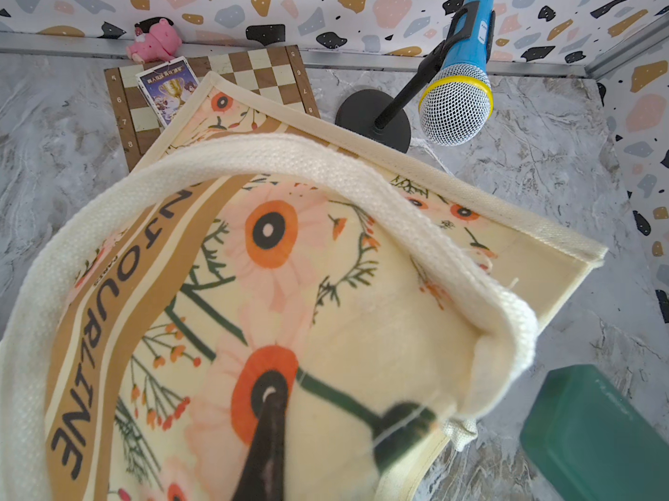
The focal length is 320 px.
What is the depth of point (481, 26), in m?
0.258
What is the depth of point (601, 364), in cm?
49.1
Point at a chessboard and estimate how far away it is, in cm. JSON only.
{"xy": [268, 71], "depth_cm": 39.8}
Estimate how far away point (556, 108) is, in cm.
56.5
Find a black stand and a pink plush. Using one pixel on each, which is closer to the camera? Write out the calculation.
Black stand: pixel (371, 114), depth ≈ 44.5 cm
Pink plush: pixel (155, 46), depth ≈ 38.1 cm
Depths: 38.1 < 44.5
Answer: pink plush
